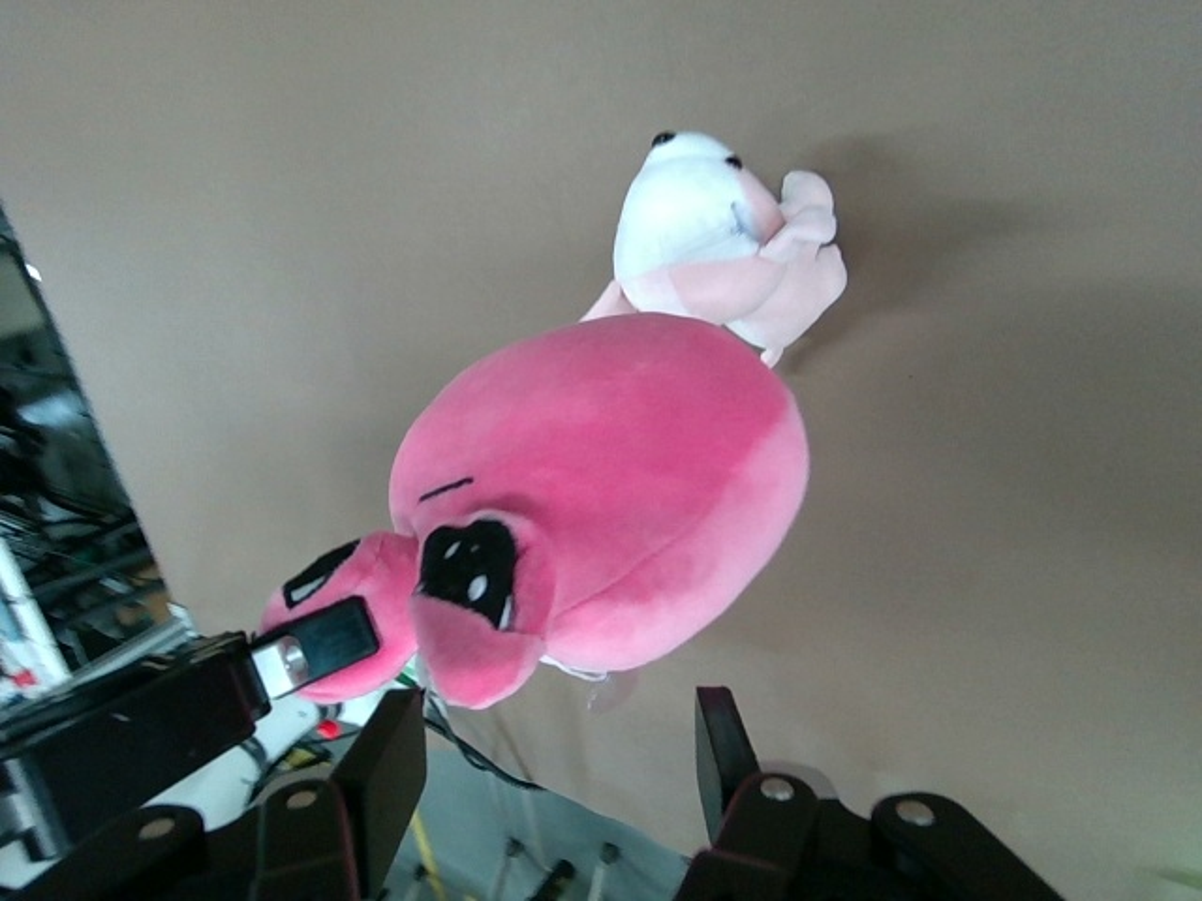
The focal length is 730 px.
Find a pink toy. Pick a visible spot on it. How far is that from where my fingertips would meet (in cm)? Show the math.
Where the fingertips would meet: pixel (557, 718), depth ~ 16.4 cm
Pink toy: pixel (594, 488), depth ~ 23.9 cm
Ahead = object depth - fingertip depth = 23.9 - 16.4 = 7.5 cm
Right of the fingertips ~ 0.7 cm
Down from the fingertips ~ -4.8 cm
Total distance = sqrt(ahead**2 + right**2 + down**2) = sqrt(7.5**2 + 0.7**2 + (-4.8)**2) = 8.9 cm
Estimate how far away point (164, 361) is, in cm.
111.1
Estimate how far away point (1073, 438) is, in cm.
48.7
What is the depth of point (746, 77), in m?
0.507
